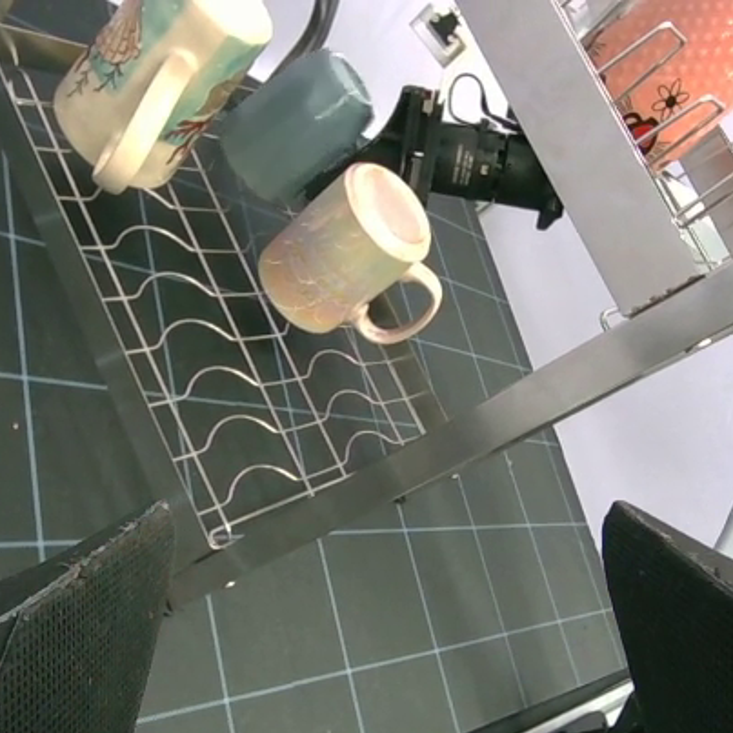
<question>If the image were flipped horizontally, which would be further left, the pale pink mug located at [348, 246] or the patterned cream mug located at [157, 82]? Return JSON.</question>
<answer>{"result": "the pale pink mug"}</answer>
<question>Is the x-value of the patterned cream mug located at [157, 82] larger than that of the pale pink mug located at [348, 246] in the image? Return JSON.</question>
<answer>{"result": "no"}</answer>
